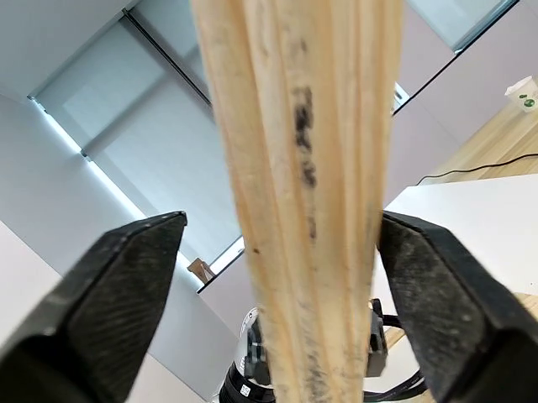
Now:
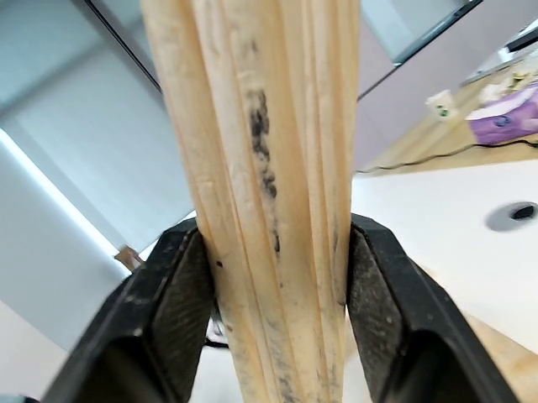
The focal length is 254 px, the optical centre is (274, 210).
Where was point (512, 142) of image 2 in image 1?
out of view
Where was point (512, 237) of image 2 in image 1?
out of view
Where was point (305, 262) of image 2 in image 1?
moved
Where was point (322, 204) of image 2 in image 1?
moved
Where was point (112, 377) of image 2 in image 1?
on the gripper
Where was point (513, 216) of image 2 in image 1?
out of view
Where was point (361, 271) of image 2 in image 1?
on the gripper
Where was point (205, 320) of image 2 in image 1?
on the gripper
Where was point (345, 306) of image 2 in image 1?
on the gripper
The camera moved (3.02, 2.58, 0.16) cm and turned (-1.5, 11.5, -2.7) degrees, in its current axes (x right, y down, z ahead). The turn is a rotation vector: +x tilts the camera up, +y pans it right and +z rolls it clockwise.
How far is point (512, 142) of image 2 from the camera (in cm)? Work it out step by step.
Same point in image 1: out of view, so can't triangulate
Depth by eye ≈ 50.6 cm
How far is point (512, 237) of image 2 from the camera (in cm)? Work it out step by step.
Same point in image 1: out of view, so can't triangulate
Depth by eye ≈ 31.0 cm
